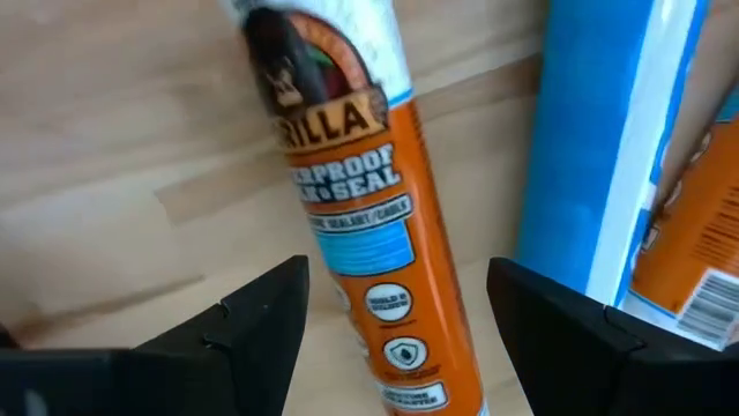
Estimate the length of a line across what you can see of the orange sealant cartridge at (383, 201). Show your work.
True span ≈ 4.6 cm
Endpoints: (309, 220), (434, 189)
Apparent span = √((434 − 309)² + (220 − 189)²) = 129 px
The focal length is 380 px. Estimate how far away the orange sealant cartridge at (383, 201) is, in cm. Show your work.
Distance from the camera = focal length × true span ÷ apparent span = 380 × 4.6 ÷ 129 = 13.6 cm
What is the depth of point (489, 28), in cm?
15.3
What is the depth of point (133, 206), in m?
0.15
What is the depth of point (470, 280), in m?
0.20
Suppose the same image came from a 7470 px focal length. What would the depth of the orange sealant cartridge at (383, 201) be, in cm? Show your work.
Distance from the camera = focal length × true span ÷ apparent span = 7470 × 4.6 ÷ 129 = 266.4 cm
